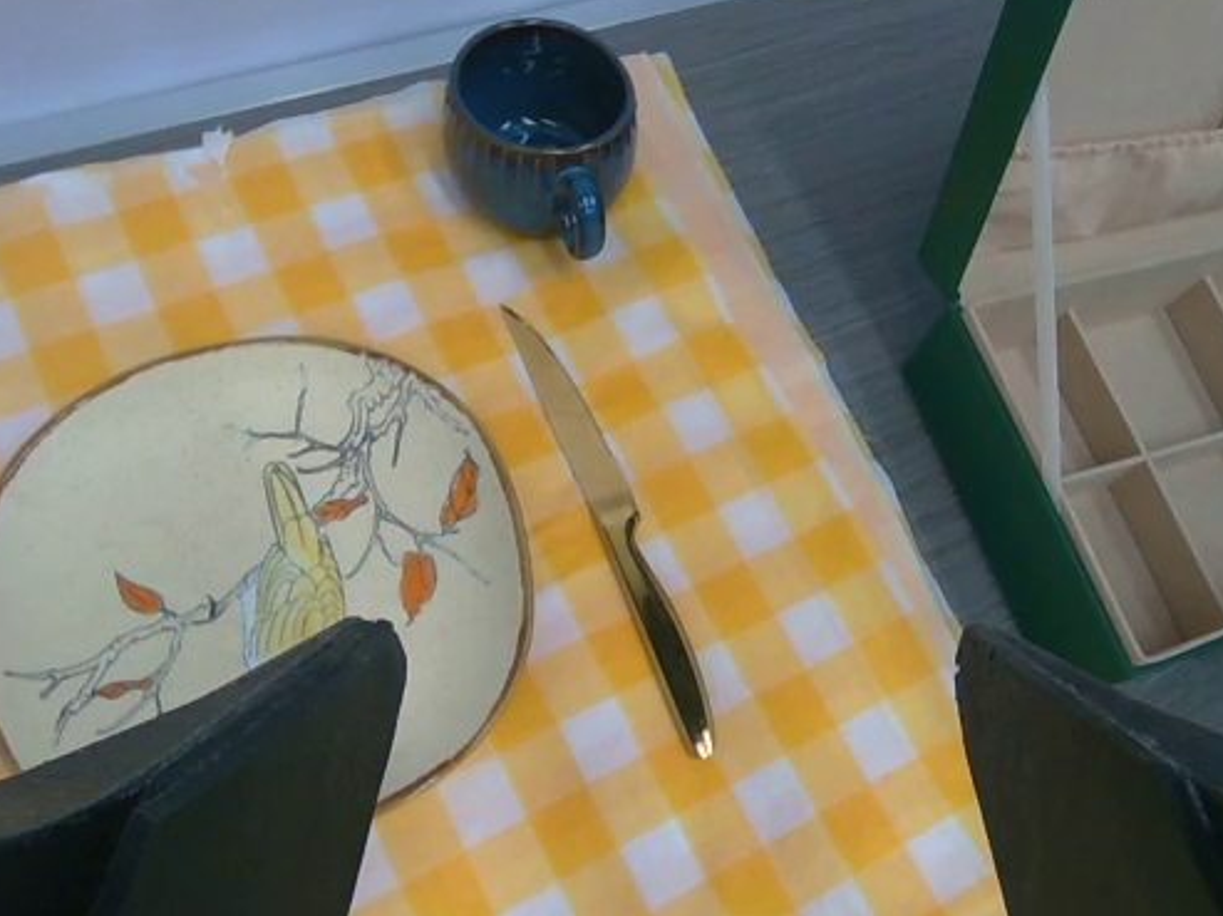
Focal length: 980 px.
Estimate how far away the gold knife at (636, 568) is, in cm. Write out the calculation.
True size ≈ 19.7 cm
Endpoints: (537, 333), (714, 751)
Size in the image = sqrt((714 - 537)^2 + (751 - 333)^2) = 454 px
Distance from the camera = focal length * true size / size in the image = 980 * 19.7 / 454 = 42.5 cm
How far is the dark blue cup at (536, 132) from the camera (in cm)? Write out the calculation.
True size ≈ 9.1 cm
Endpoints: (501, 224), (576, 29)
Size in the image = sqrt((576 - 501)^2 + (224 - 29)^2) = 209 px
Distance from the camera = focal length * true size / size in the image = 980 * 9.1 / 209 = 42.7 cm
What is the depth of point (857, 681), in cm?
40.3
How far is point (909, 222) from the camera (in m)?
0.499
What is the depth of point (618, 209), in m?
0.464
